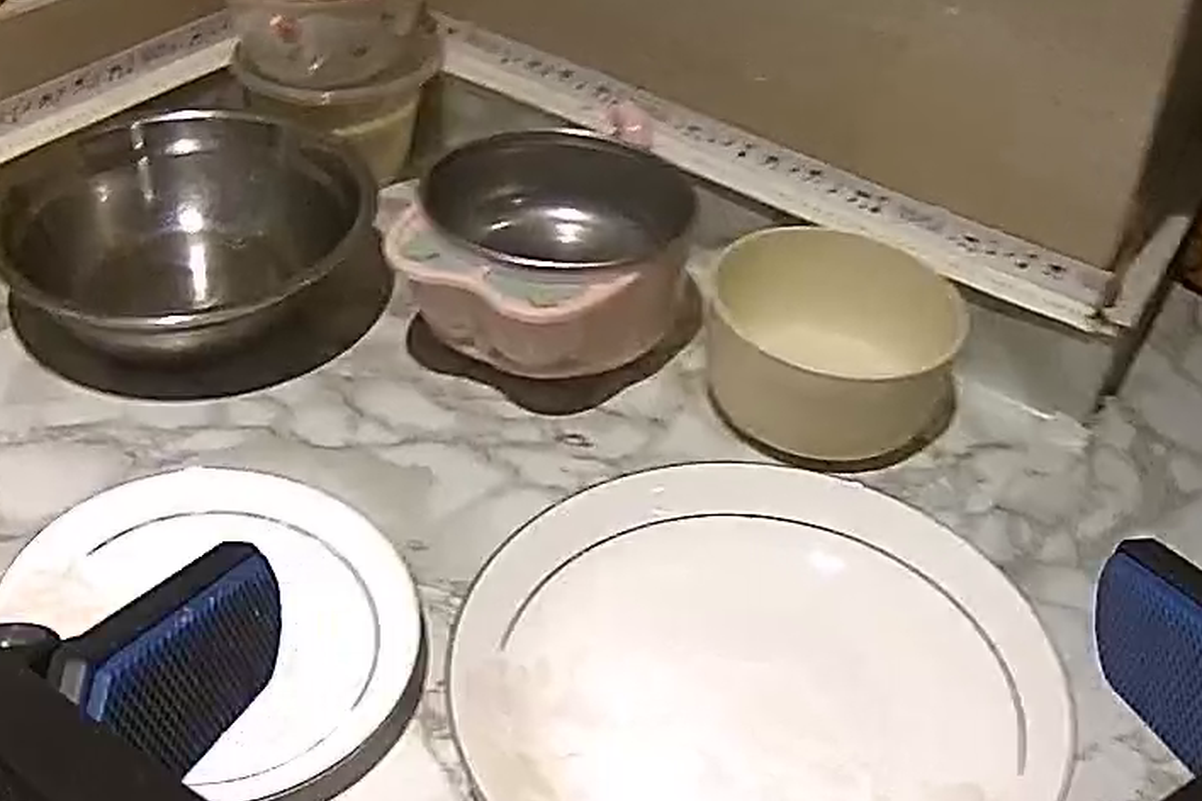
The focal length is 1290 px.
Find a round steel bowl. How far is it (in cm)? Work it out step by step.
Pixel: (557, 201)
Opposite edges: (424, 186), (695, 216)
Span in the image = sqrt((695 - 424)**2 + (216 - 186)**2) = 273 px
Real span ~ 12.0 cm
Depth = focal length * real span / span in the image = 1290 * 12.0 / 273 = 56.7 cm
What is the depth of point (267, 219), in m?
0.591
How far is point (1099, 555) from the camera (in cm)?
48.1
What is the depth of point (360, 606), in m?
0.417
